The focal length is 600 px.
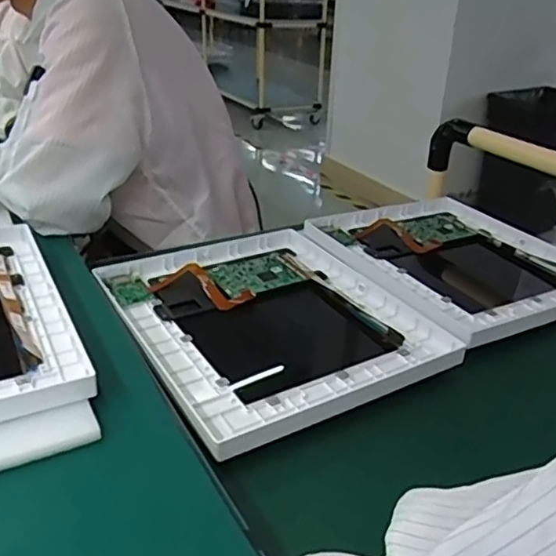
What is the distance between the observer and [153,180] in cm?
81.7

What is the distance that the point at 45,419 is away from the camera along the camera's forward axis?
0.411 metres

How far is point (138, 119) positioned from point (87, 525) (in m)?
0.544

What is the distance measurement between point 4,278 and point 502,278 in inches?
25.76

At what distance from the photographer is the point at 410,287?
0.648 metres

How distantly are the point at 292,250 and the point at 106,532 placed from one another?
17.56 inches

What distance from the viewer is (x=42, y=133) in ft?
2.234

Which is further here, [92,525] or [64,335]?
[64,335]

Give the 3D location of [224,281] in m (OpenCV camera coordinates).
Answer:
(-0.057, 0.003, 0.647)

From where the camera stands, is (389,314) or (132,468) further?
(389,314)

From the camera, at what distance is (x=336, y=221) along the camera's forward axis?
806 millimetres

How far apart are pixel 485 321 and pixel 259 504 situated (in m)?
0.319

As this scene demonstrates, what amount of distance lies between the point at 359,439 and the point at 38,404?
0.242 metres

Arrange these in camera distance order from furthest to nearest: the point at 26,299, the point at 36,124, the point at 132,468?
the point at 36,124, the point at 26,299, the point at 132,468

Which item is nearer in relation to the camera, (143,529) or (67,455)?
(143,529)

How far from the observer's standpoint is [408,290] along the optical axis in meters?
0.634

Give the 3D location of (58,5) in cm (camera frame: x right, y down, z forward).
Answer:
(-25.4, -31.5, 71.3)

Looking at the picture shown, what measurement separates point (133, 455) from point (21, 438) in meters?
0.073

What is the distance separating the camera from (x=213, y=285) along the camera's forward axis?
2.058 ft

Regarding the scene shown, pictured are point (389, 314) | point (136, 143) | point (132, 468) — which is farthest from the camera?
point (136, 143)

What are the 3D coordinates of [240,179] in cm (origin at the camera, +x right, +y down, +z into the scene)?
(-6.0, -15.6, 96.5)

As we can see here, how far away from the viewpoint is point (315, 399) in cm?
48.8

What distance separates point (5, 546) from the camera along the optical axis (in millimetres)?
328
